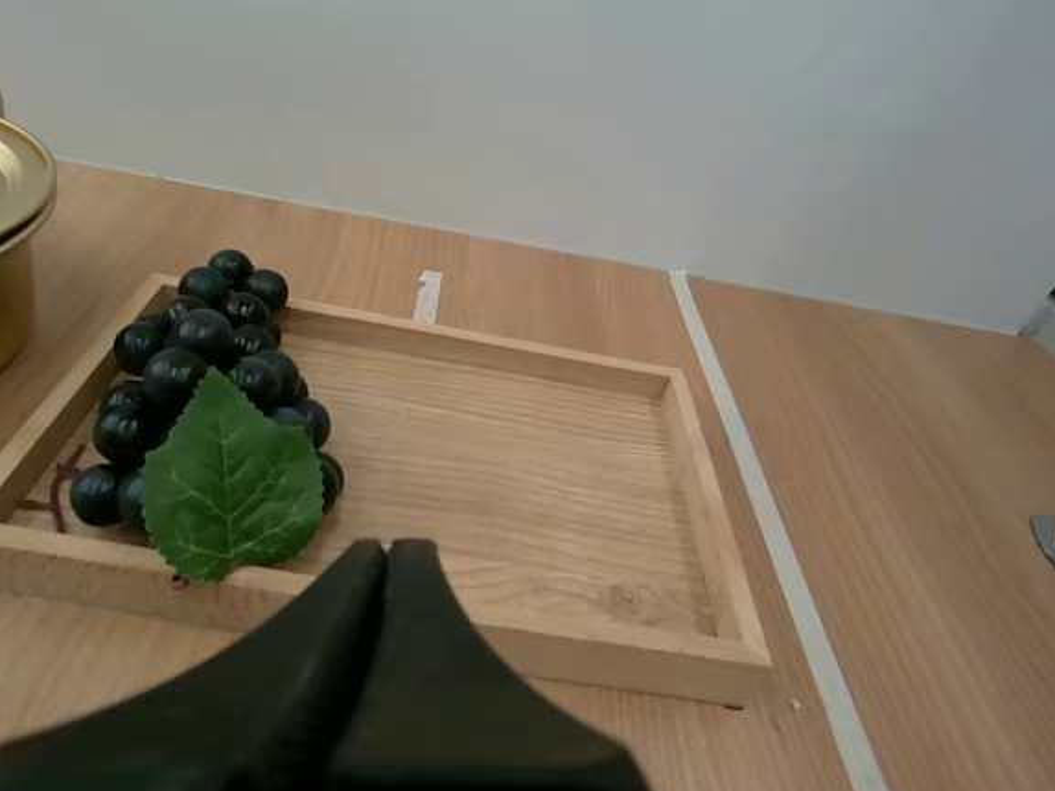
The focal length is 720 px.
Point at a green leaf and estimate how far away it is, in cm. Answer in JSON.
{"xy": [234, 479], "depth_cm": 21.5}
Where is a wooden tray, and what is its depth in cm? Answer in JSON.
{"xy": [556, 473], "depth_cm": 30.1}
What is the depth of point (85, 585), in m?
0.220
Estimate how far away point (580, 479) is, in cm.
30.1
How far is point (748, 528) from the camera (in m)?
0.307
